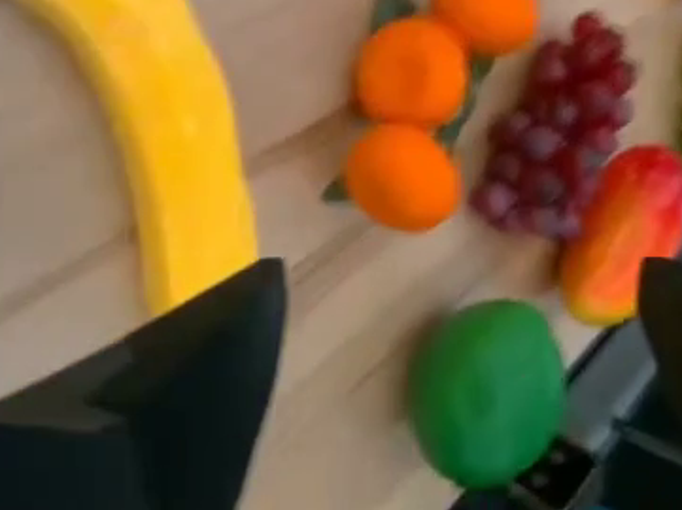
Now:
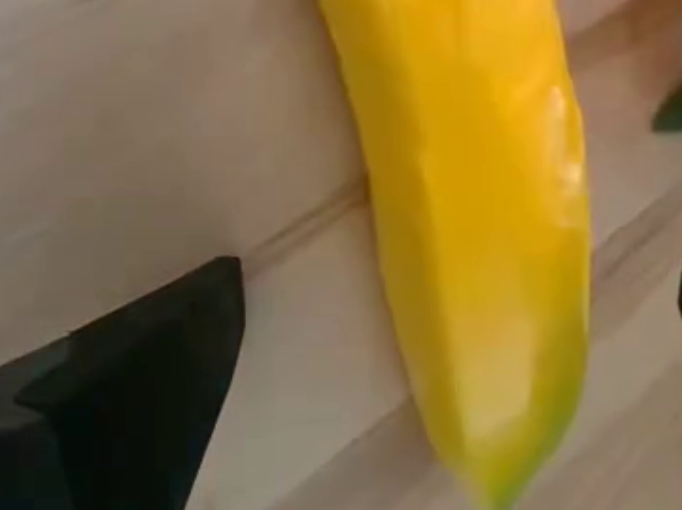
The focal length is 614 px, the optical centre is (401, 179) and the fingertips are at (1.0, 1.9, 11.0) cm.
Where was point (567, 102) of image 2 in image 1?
[243, 193]
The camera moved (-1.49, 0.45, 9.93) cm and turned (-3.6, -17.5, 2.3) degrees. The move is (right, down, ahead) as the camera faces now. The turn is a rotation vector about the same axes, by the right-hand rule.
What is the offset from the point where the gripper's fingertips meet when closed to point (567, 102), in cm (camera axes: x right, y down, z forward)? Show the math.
Same point in image 1: (243, 193)
Lens distortion: small
Corrected for the turn = (243, 193) rotated by (3.6, 17.5, -2.3) degrees = (434, 157)
Disparity in x = 434 − 567 = -133 px
Pixels from centre = 434 − 401 = 33 px
Depth = (focal length × move right − pixels from centre × move ahead) ÷ disparity = (614 × (-1.49) − 33 × 9.93) ÷ (-133) = (-914.86 − 327.69) ÷ (-133) = -1242.55 ÷ (-133) = 9.3 cm
Right of the camera = (x − centre x) × depth ÷ focal length = (567 − 401) × 9.3 ÷ 614 = 2.5 cm
Down from the camera = (y − centre y) × depth ÷ focal length = (102 − 179) × 9.3 ÷ 614 = -1.2 cm
Offset = (right, down, depth) − fingertips = (2.5, -1.2, 9.3) − (1.0, 1.9, 11.0) = (1.5, -3.1, -1.7) cm
Between the fingers? no
